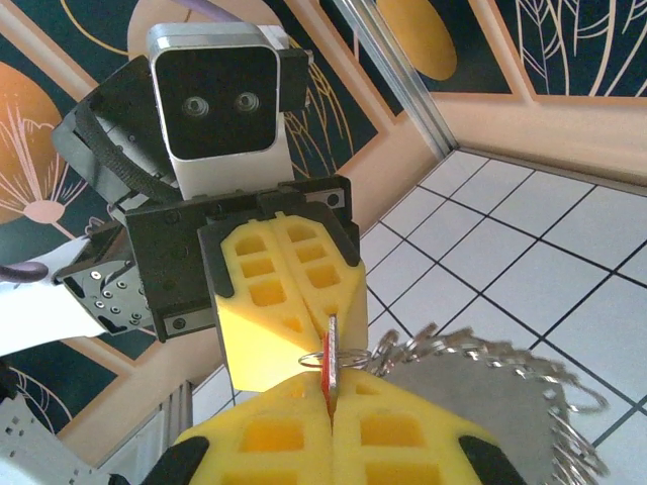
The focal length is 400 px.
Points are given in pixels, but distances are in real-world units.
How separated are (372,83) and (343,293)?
2.277 ft

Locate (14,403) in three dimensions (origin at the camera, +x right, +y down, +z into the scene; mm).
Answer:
(-306, 156, 393)

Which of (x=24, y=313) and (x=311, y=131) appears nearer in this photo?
(x=24, y=313)

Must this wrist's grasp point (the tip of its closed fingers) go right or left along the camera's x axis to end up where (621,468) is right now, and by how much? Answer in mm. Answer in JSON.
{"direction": "right", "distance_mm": 227}

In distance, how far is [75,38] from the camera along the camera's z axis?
0.581 m

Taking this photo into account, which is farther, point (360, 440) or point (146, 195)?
point (146, 195)

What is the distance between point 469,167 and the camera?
697mm

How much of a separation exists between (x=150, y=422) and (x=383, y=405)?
892mm

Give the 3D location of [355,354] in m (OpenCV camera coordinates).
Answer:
(0.010, 0.032, 0.119)

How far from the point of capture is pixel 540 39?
0.436 metres

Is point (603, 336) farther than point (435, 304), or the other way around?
point (435, 304)

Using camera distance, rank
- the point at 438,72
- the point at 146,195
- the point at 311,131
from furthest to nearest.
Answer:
the point at 311,131, the point at 438,72, the point at 146,195

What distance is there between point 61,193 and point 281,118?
0.638 meters

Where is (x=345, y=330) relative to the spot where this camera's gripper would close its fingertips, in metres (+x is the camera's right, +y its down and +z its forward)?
(0.004, -0.010, 0.023)

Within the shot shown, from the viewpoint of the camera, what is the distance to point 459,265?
0.558m

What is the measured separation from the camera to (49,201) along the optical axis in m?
0.645

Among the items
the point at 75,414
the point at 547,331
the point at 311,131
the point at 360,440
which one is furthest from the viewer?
the point at 75,414

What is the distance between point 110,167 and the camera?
204 mm

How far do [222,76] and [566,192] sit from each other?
0.521 m

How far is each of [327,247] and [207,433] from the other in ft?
0.275

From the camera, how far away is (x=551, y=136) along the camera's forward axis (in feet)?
1.789

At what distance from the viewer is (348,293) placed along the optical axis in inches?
4.88

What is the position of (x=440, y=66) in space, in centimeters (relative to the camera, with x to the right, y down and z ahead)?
(18.9, -29.1, 64.0)

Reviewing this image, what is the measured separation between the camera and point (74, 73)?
595mm

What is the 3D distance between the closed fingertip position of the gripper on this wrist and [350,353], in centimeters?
2.5

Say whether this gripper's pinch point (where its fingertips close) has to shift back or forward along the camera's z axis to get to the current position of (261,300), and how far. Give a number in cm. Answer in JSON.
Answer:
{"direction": "forward", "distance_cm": 3.1}

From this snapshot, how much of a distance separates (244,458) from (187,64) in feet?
0.390
